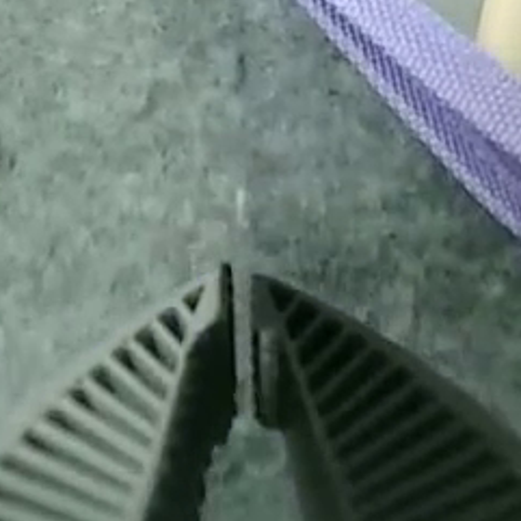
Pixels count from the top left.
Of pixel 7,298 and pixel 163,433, pixel 7,298 is lower.
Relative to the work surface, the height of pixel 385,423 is 6.2 cm.
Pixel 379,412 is 6.1 cm above the work surface.
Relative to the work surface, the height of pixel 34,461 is 6.6 cm.
